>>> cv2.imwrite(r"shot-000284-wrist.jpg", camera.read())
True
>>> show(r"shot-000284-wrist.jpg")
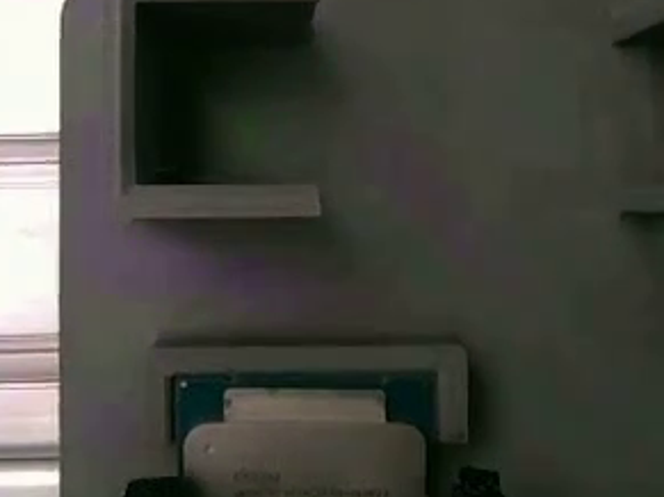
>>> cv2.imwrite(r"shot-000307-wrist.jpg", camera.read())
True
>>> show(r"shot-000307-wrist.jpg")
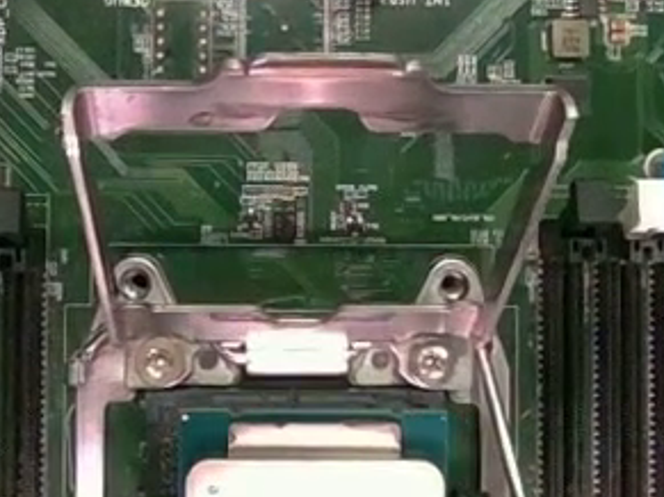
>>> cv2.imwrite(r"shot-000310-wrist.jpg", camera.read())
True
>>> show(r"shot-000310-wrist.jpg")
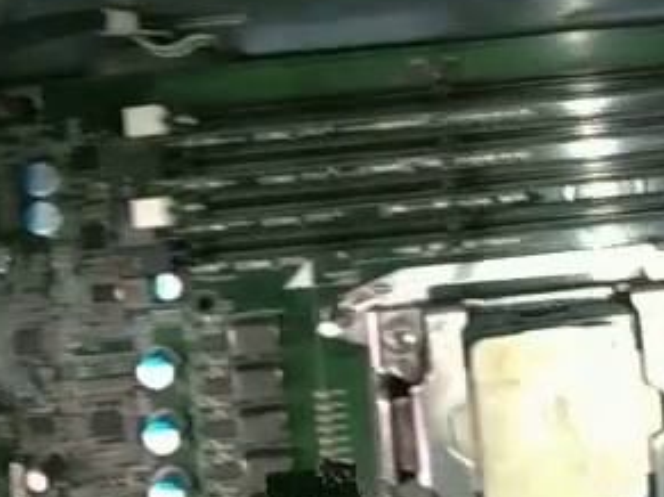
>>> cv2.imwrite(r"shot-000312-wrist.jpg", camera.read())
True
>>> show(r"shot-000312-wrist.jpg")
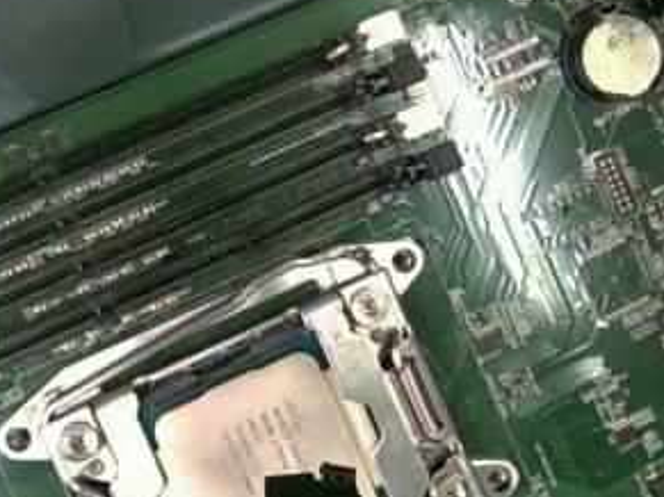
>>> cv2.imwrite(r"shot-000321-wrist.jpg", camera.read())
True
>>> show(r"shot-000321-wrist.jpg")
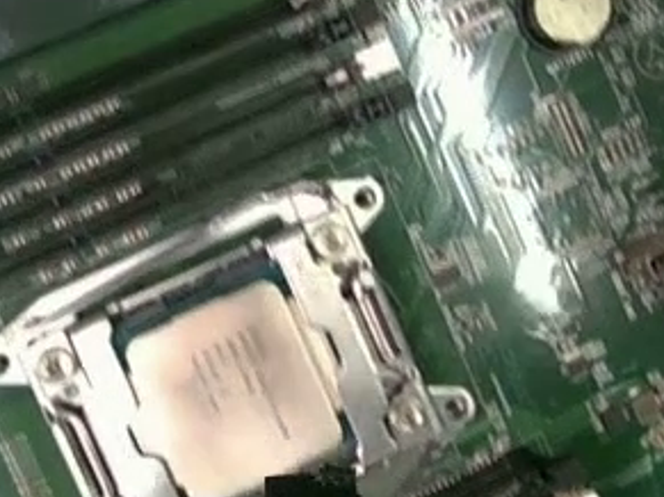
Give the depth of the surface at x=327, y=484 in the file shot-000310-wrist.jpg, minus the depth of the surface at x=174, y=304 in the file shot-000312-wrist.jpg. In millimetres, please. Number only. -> -47
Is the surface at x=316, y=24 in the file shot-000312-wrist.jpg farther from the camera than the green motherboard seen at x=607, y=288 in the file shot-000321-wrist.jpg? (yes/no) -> No.
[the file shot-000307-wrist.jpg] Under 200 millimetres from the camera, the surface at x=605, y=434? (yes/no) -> Yes.
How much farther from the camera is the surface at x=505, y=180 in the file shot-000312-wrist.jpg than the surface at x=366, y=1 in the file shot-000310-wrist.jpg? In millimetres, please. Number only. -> 41
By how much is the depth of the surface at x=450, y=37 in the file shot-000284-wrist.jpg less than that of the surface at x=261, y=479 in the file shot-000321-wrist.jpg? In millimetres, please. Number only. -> 38
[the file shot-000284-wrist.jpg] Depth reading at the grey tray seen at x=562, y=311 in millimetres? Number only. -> 181
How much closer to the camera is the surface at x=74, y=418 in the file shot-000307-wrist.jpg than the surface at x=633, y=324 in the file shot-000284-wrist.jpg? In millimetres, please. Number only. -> 25
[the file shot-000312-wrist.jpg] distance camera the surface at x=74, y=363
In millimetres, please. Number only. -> 198
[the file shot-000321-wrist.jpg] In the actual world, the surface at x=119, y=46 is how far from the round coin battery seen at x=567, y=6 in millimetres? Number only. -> 109
